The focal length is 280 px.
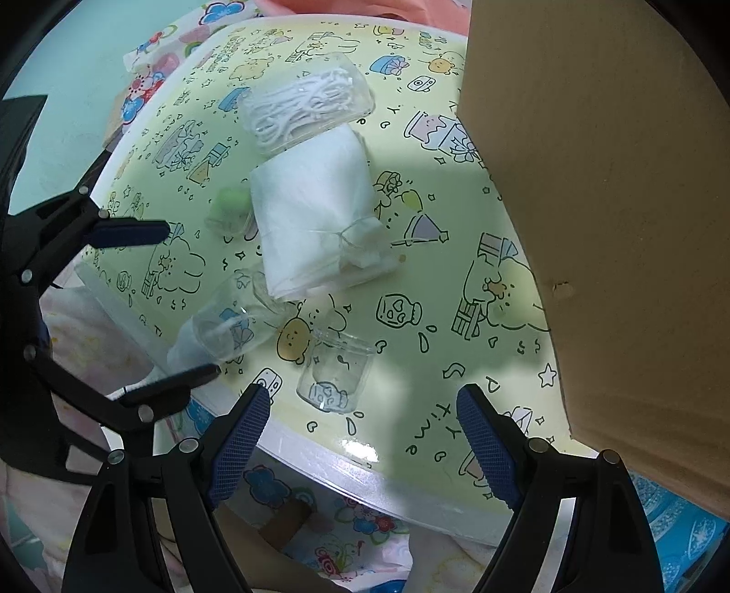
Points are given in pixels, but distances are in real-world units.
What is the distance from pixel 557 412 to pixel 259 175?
21.5 cm

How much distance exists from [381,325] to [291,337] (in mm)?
50

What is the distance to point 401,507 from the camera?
0.451ft

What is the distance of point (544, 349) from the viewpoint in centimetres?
13.2

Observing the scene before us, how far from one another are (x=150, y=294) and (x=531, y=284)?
257mm

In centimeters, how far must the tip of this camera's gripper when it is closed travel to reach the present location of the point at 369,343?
2.5

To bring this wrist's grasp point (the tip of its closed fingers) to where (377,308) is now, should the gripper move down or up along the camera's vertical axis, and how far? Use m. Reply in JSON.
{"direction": "up", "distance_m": 0.035}

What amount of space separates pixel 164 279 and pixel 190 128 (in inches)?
5.41

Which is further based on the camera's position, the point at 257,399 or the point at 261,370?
the point at 261,370

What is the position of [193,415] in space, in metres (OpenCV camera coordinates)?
(-0.279, 0.182, 0.380)

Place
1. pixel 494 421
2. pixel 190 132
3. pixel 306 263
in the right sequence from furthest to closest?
pixel 190 132
pixel 306 263
pixel 494 421

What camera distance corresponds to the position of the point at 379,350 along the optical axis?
14.7 centimetres

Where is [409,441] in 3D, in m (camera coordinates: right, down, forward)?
(0.026, 0.075, 0.141)

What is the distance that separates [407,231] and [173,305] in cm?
16.4

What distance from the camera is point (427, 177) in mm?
150

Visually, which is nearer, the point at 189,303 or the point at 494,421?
the point at 494,421

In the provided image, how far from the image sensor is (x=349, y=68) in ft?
0.508

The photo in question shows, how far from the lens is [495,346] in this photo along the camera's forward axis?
137 mm

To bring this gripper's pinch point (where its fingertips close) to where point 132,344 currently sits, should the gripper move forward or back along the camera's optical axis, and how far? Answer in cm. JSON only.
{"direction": "forward", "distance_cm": 4.3}

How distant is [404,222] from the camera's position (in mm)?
150

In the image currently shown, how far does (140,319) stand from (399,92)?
0.853 ft

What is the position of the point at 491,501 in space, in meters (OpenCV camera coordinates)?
(0.080, 0.122, 0.131)

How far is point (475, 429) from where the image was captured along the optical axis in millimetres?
88

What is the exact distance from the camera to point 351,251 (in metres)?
0.128

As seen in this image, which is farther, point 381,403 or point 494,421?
point 381,403

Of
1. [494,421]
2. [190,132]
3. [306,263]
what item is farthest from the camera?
[190,132]

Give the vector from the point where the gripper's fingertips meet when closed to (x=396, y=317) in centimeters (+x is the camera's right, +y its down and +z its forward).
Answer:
(1.6, -3.0, 1.7)
